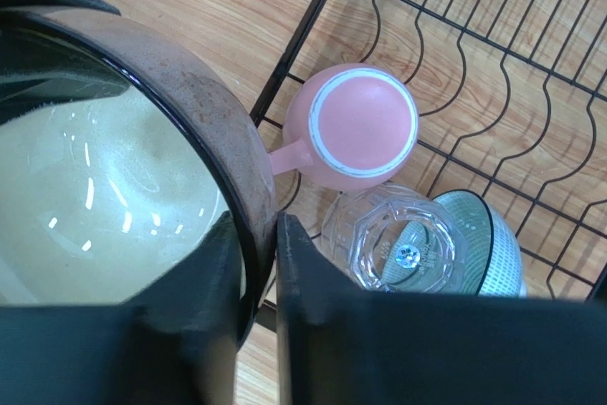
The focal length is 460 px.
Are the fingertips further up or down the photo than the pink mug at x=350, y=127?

Down.

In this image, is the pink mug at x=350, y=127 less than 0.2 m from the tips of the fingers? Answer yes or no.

Yes.

